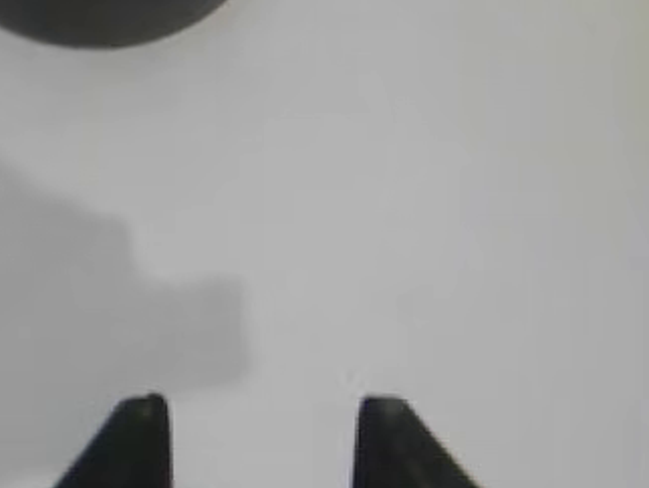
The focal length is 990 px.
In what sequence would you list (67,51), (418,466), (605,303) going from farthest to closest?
(605,303) → (67,51) → (418,466)

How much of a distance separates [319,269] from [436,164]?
0.04 m

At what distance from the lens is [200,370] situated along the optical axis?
220mm

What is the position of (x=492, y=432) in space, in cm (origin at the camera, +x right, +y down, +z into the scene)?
(3.8, 4.3, 23.4)

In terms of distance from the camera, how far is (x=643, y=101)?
0.845 feet

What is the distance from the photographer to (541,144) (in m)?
0.25

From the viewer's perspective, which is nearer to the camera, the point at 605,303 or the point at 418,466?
the point at 418,466

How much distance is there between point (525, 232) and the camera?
0.801 feet

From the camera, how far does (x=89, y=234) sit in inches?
8.59

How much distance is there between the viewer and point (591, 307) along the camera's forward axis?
24.5 cm

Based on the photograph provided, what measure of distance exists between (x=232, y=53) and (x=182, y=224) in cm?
4.3

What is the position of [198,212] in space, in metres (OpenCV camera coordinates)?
(-0.029, -0.007, 0.225)

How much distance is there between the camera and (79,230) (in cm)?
21.8

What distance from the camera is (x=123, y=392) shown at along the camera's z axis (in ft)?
0.71

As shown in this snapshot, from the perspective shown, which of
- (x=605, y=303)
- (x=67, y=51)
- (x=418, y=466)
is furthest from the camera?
(x=605, y=303)

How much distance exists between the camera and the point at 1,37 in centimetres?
22.0

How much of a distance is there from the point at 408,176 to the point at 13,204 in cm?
9.2

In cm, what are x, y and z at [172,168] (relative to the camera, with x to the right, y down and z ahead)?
(-3.5, -1.7, 22.5)

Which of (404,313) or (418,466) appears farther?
(404,313)

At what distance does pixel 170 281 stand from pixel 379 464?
126 millimetres

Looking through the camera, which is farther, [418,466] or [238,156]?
[238,156]

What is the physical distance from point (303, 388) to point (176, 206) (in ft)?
0.16

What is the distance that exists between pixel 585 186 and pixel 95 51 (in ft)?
0.40
